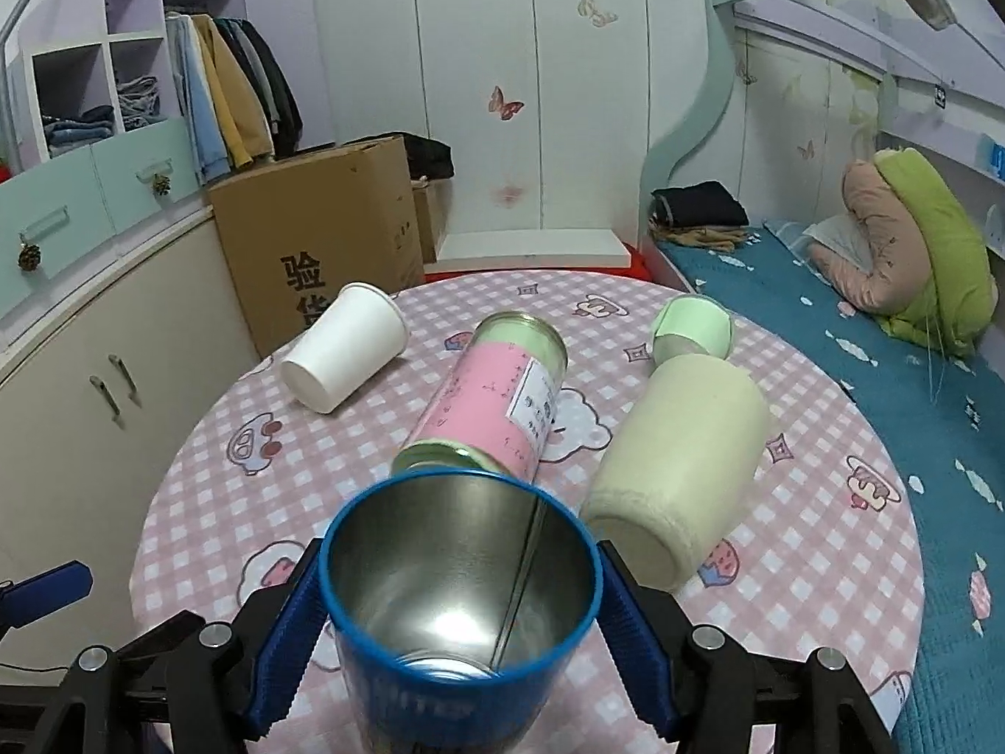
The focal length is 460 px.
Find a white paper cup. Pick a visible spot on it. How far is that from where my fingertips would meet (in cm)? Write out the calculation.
Where the fingertips would meet: at (460, 557), depth ~ 12.9 cm
White paper cup: at (345, 358), depth ~ 31.4 cm
Forward = object depth - fingertip depth = 31.4 - 12.9 = 18.5 cm
Right of the fingertips ~ -8.0 cm
Down from the fingertips ~ -8.8 cm
Straight-line distance = sqrt(forward**2 + right**2 + down**2) = sqrt(18.5**2 + (-8.0)**2 + (-8.8)**2) = 22.0 cm
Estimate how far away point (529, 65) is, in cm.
114.6
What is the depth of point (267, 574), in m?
0.229
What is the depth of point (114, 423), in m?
0.687
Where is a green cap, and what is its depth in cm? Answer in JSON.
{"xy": [697, 322], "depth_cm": 28.3}
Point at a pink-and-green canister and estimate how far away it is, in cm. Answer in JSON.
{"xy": [496, 410], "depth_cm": 21.5}
